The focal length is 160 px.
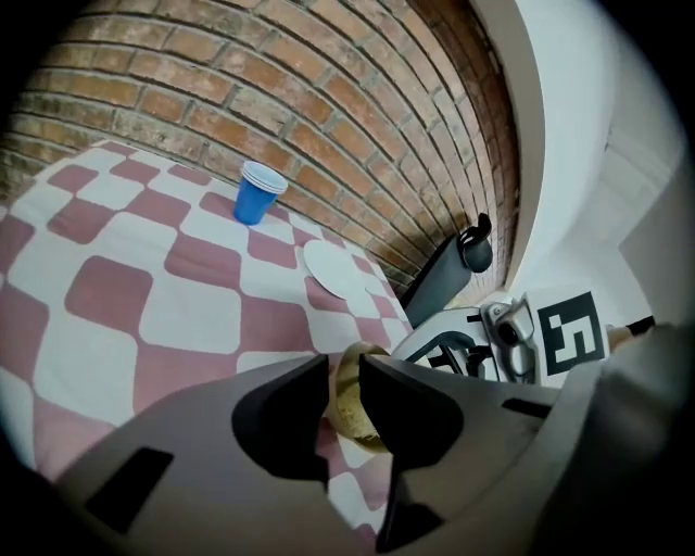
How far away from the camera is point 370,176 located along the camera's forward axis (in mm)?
370

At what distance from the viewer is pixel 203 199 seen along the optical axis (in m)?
0.20

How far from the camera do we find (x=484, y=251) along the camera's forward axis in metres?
0.60

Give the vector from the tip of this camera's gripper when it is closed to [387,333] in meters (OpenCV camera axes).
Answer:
(0.073, 0.064, 0.216)

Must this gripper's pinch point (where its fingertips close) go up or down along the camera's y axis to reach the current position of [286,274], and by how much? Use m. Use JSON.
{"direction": "up", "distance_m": 0.058}

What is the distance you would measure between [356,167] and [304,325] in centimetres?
35.7

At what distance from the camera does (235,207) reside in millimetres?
227

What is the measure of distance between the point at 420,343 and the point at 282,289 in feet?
0.60

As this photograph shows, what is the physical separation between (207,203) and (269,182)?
0.12 metres

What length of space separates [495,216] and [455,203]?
38.7 cm

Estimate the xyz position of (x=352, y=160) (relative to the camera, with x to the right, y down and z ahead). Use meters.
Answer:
(0.010, -0.266, 0.327)

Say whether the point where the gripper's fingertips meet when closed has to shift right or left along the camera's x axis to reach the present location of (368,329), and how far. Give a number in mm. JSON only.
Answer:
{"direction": "right", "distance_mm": 30}

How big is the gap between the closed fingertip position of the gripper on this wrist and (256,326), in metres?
0.12

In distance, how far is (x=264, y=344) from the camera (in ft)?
0.50

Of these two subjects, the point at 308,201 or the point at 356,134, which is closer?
the point at 356,134

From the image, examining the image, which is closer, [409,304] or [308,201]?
[308,201]

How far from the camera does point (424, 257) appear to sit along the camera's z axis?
28.22 inches

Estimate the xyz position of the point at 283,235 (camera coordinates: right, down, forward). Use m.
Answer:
(-0.123, -0.081, 0.300)

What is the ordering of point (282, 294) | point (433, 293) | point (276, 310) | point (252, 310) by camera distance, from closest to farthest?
point (252, 310) → point (276, 310) → point (282, 294) → point (433, 293)

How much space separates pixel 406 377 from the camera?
0.210ft

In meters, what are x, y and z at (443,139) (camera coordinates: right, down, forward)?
(0.255, -0.368, 0.325)

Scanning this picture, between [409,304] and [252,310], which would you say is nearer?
[252,310]

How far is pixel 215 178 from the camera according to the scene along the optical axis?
0.831 feet

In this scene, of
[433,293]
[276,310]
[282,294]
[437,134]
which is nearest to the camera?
[276,310]

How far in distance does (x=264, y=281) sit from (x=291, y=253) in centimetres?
9.2

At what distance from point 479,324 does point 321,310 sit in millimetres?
202

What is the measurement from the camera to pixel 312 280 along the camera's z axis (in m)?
0.27
